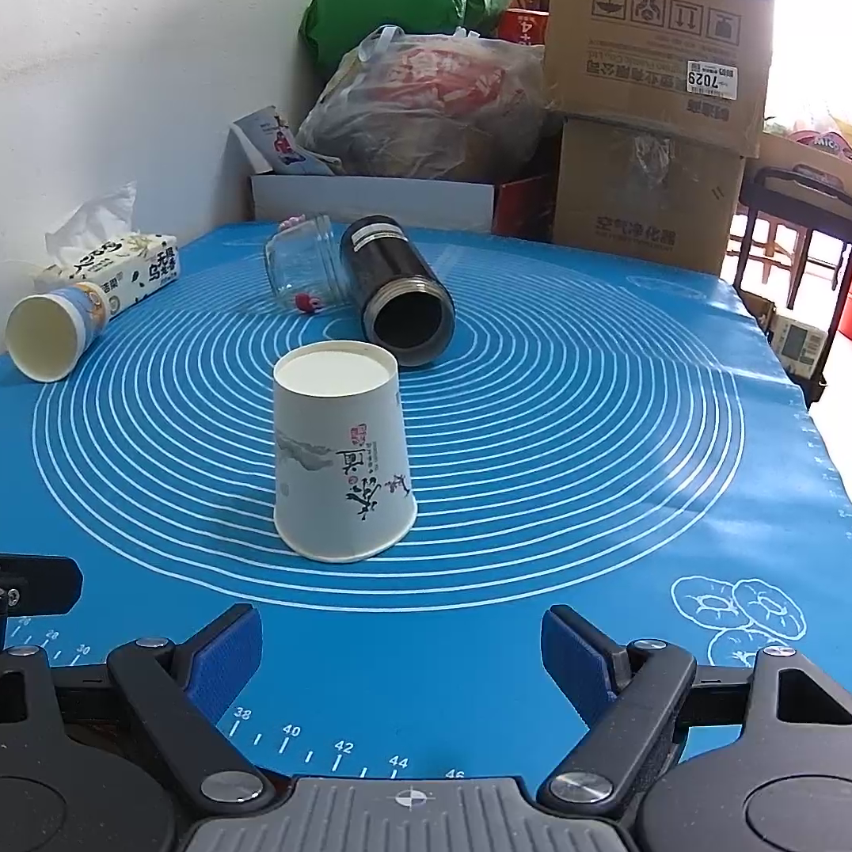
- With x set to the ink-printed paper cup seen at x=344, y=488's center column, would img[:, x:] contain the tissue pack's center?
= no
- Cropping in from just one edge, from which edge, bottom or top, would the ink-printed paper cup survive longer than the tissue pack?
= top
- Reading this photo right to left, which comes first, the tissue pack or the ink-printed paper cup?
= the ink-printed paper cup
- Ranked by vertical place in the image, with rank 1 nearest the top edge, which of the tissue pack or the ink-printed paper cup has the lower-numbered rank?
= the tissue pack
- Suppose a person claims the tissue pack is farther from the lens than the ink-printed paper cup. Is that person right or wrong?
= right
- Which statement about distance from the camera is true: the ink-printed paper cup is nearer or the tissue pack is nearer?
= the ink-printed paper cup is nearer
